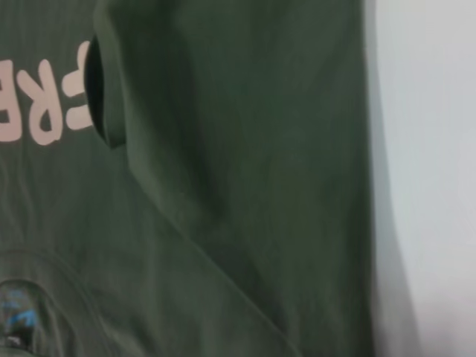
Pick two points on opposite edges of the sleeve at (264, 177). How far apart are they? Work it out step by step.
Physical span ≈ 10.8 cm
Endpoints: (137, 180), (369, 176)
Apparent span = √((369 − 137)² + (180 − 176)²) = 232 px
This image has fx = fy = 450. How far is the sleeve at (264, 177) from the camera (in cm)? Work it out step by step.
Distance = focal length × physical span / apparent span = 450 × 10.8 / 232 = 20.9 cm
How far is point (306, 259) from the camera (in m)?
0.196
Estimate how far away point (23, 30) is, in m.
0.301
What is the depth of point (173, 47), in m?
0.217
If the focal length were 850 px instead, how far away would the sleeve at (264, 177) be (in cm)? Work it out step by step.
Distance = focal length × physical span / apparent span = 850 × 10.8 / 232 = 39.6 cm
